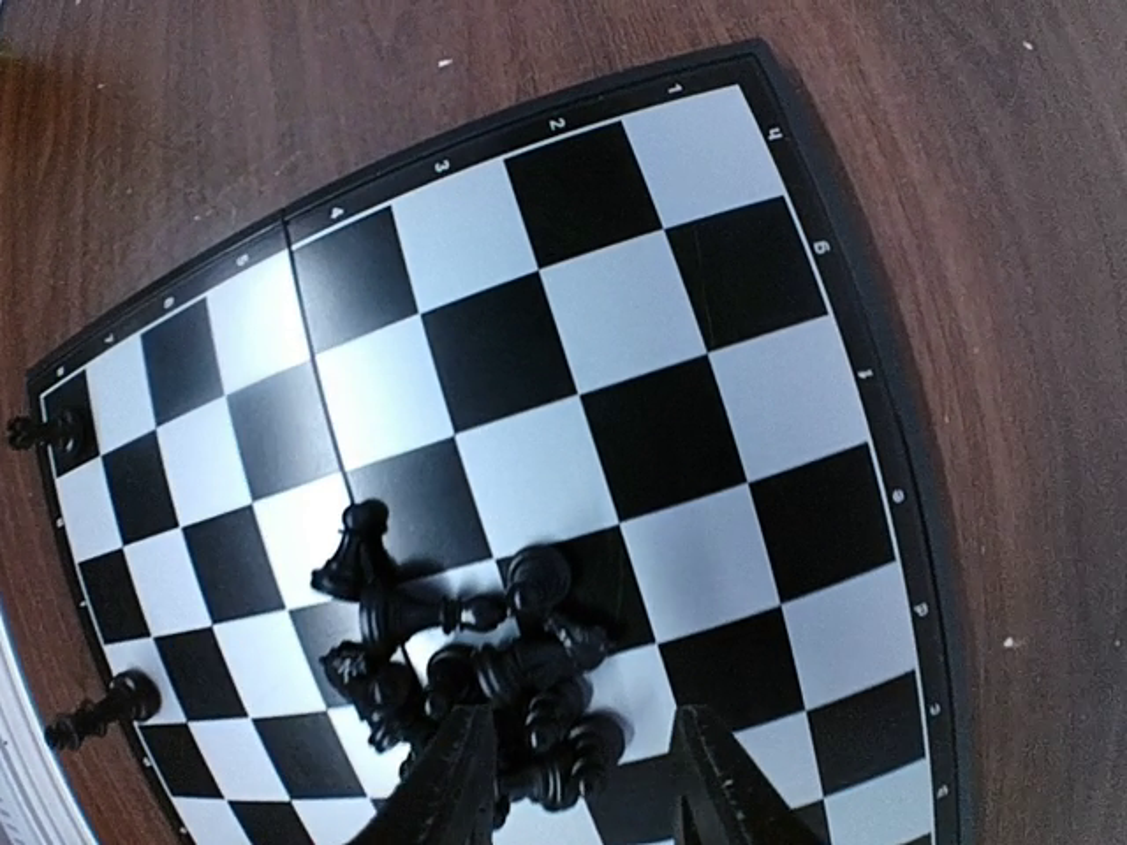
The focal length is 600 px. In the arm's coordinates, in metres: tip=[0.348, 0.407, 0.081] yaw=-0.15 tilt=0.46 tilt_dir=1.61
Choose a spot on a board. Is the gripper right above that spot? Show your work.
Board: at (589, 326)
Where the gripper would land: (597, 657)
Offset right in the picture ≈ 0.000 m
Offset up in the picture ≈ 0.077 m
Picture right, in the arm's axes = (cos(yaw), sin(yaw)) = (cos(-0.15), sin(-0.15)) = (0.989, -0.149)
Picture up, in the arm's axes = (-sin(yaw), cos(yaw)) = (0.149, 0.989)
Move = offset right * picture right + offset up * picture up = 0.000 * (0.989, -0.149) + 0.077 * (0.149, 0.989) = (0.011, 0.076) m
New position = tip + move = (0.348, 0.407) + (0.011, 0.076) = (0.359, 0.483) m
Length of the move = sqrt(0.011^2 + 0.076^2) = 0.077 m
Lined up (within 0.02 m)? 0.077 >= 0.02, so no
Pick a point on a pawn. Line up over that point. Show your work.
Pawn: at (537, 576)
Where the gripper would land: (597, 657)
Offset right in the picture ≈ -0.014 m
Offset up in the picture ≈ 0.018 m
Picture right, in the arm's axes = (cos(yaw), sin(yaw)) = (cos(-0.15), sin(-0.15)) = (0.989, -0.149)
Picture up, in the arm's axes = (-sin(yaw), cos(yaw)) = (0.149, 0.989)
Move = offset right * picture right + offset up * picture up = -0.014 * (0.989, -0.149) + 0.018 * (0.149, 0.989) = (-0.011, 0.020) m
New position = tip + move = (0.348, 0.407) + (-0.011, 0.020) = (0.337, 0.427) m
Length of the move = sqrt((-0.011)^2 + 0.020^2) = 0.023 m
Lined up already (within 0.02 m)? 0.023 >= 0.02, so no
